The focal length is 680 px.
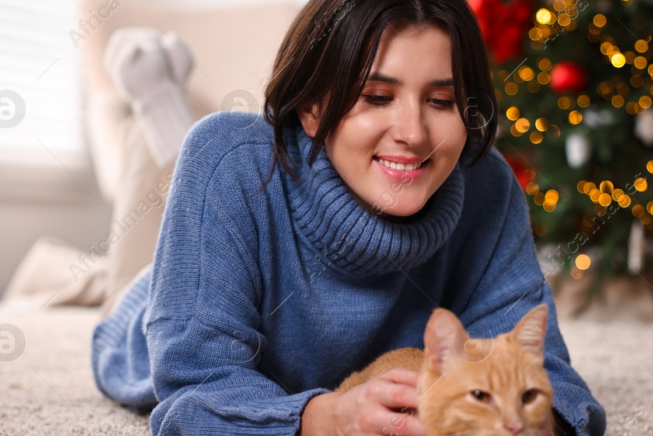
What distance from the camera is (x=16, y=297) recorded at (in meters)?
2.83

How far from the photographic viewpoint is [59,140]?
11.4 ft

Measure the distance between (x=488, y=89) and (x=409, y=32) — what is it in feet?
0.56

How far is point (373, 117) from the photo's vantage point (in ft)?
2.98

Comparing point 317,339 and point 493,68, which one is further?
point 493,68

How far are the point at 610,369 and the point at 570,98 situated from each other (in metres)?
1.08

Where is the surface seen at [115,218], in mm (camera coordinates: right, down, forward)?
(-643, 3, 2102)

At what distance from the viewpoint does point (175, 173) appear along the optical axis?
103 cm

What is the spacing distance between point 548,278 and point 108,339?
1689 millimetres

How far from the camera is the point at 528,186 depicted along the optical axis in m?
2.41

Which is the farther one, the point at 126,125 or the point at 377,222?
the point at 126,125

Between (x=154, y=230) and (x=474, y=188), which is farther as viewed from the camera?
(x=154, y=230)

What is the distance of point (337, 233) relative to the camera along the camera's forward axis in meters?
0.97

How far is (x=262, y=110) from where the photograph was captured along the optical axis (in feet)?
3.56

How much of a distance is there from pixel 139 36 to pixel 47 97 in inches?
67.5

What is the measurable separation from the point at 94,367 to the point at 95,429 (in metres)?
0.28

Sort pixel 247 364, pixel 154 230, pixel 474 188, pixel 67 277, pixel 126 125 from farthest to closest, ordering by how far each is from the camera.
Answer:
pixel 67 277 → pixel 126 125 → pixel 154 230 → pixel 474 188 → pixel 247 364

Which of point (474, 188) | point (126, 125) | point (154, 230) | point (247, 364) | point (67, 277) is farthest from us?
point (67, 277)

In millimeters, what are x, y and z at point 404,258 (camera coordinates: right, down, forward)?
(113, 59, 977)

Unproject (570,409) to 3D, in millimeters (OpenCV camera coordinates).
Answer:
(326, 256, 889)

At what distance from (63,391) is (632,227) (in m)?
1.84

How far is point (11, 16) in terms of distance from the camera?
3202 mm

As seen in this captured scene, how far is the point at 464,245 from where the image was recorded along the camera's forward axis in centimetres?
113
